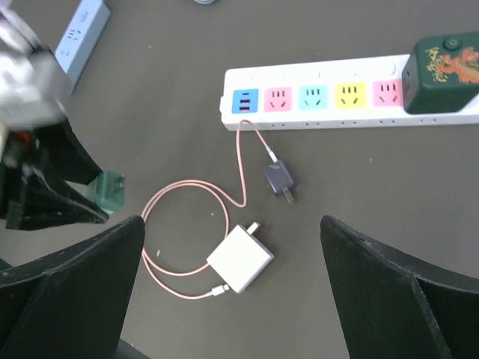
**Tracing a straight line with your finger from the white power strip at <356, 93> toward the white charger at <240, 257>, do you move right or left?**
left

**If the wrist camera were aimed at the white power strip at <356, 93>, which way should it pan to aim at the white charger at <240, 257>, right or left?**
left

